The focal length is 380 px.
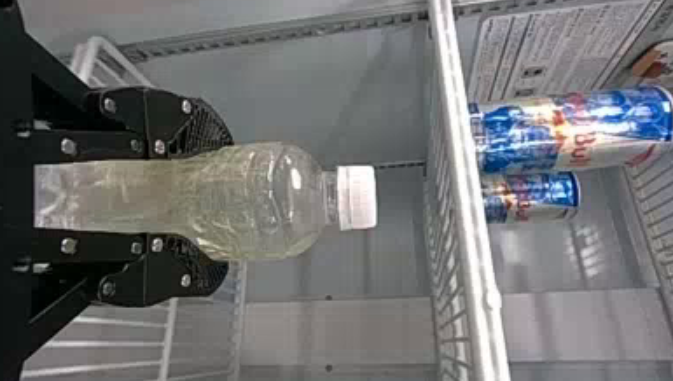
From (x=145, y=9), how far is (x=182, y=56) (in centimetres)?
5.3

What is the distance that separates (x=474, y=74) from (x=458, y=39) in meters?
0.055

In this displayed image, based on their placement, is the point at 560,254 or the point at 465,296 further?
the point at 560,254

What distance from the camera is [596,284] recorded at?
49.0 cm

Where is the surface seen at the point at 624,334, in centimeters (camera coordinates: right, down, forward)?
(35.2, 17.6, 44.3)

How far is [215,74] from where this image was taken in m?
0.379

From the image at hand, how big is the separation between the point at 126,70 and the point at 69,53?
0.049m

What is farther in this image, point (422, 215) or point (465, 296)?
point (422, 215)

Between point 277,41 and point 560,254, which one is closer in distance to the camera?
point 277,41

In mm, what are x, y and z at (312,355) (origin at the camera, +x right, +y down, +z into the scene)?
(-33, 223, 510)

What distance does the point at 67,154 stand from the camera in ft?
0.355

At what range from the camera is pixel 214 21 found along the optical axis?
0.318 m

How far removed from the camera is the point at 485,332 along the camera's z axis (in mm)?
176

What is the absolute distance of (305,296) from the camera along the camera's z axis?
56.2 cm

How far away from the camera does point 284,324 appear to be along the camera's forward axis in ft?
1.750

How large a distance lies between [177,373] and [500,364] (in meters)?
0.407

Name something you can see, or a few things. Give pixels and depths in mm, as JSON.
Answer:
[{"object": "bottle", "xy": [261, 198], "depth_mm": 137}]

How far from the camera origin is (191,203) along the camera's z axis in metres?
0.143
